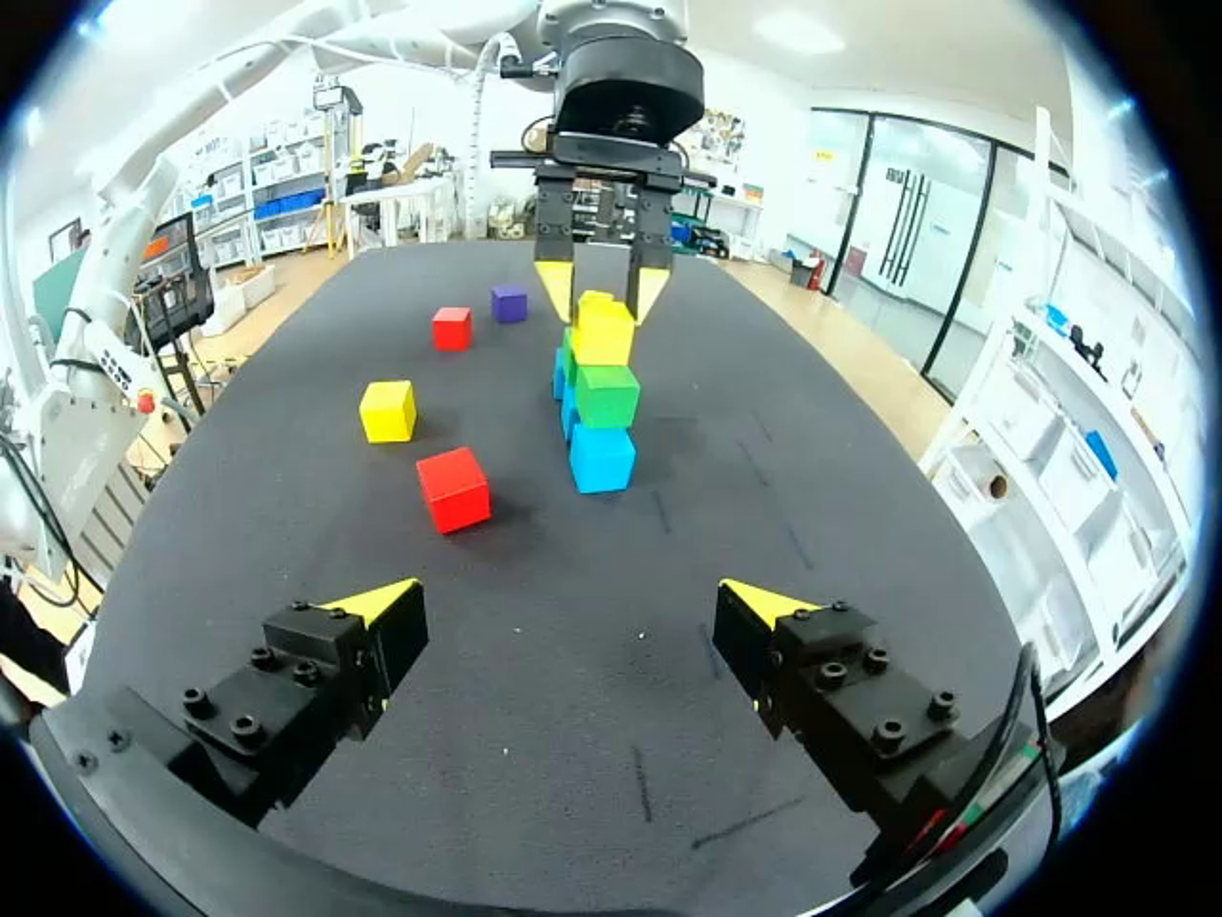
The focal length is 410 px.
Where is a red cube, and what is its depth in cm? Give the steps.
Pixel: (451, 476)
Opposite edges: (443, 453), (467, 523)
Size in the image = √((467 − 443)² + (523 − 453)²) = 74 px
True size ≈ 3.9 cm
Distance from the camera = focal length × true size / size in the image = 410 × 3.9 / 74 = 21.6 cm
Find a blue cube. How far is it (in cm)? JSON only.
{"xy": [600, 457], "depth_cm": 22.3}
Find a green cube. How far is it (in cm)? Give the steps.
Pixel: (608, 390)
Opposite edges: (607, 367), (607, 426)
Size in the image = 426 − 367 = 59 px
True size ≈ 3.4 cm
Distance from the camera = focal length × true size / size in the image = 410 × 3.4 / 59 = 23.6 cm
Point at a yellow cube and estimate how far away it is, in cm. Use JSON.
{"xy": [388, 405], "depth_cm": 23.3}
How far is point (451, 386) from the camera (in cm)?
30.4
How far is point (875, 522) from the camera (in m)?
0.24
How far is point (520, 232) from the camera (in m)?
3.48
